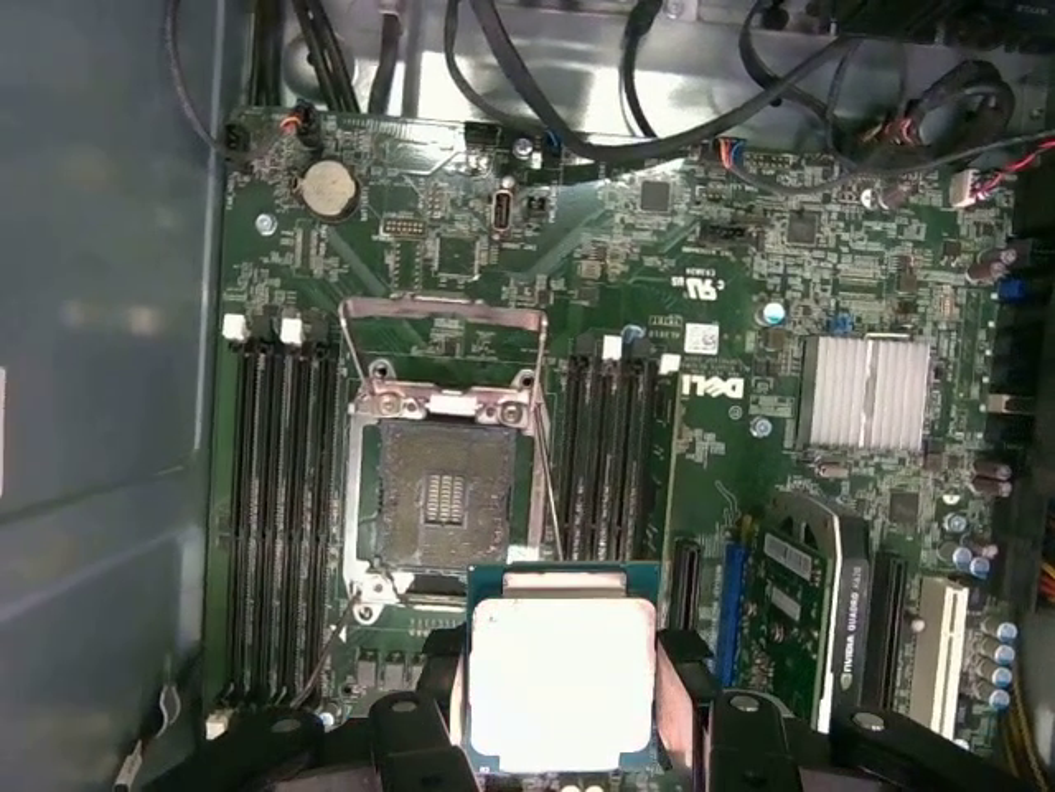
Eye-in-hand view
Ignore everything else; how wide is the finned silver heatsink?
Something like 1.8in.
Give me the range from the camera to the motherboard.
Estimated at 9.9in.
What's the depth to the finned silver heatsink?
It's about 9.7in away.
